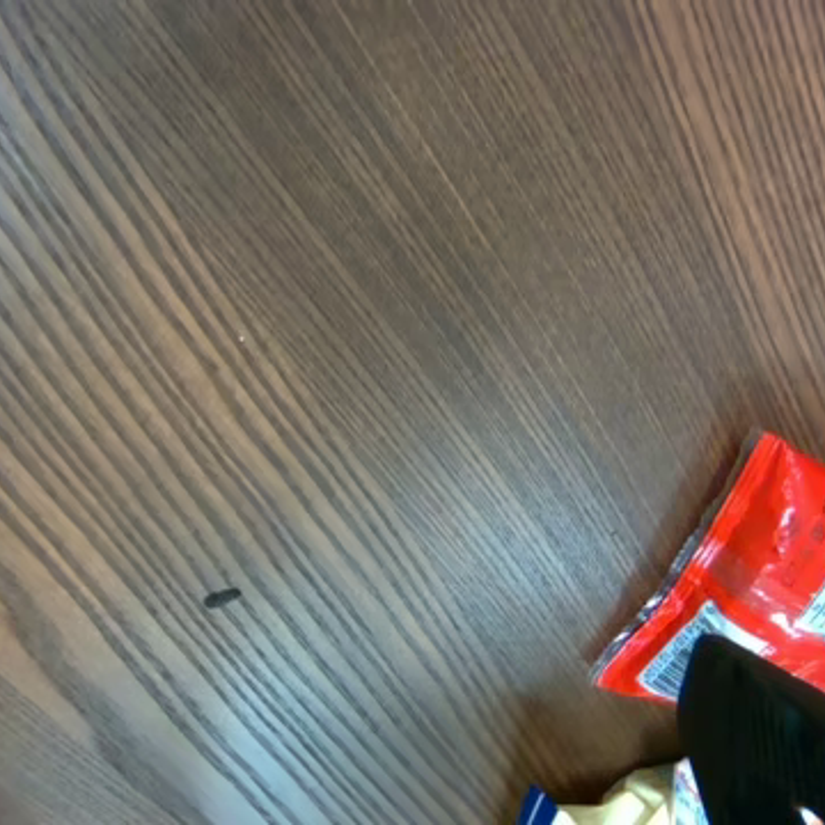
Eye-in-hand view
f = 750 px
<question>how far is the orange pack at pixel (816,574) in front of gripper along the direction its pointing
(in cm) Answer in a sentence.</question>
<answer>Looking down the gripper's axis, the fingertips are behind the orange pack at pixel (816,574) by 12.1 cm.</answer>
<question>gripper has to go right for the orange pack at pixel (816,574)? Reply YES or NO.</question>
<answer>YES</answer>
